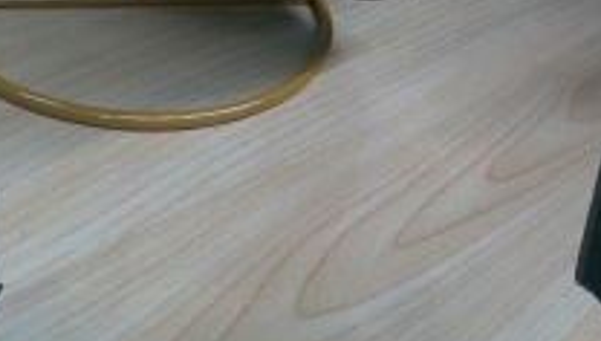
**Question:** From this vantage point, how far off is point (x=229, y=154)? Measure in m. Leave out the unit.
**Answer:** 0.197

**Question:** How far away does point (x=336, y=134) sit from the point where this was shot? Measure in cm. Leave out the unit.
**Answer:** 21.5

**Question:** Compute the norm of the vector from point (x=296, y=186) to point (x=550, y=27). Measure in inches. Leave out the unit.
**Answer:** 7.0

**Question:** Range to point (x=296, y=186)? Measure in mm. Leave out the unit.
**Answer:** 193

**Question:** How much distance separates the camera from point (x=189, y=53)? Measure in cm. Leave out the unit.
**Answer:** 23.3

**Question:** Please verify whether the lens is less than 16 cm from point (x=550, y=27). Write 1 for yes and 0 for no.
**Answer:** 0

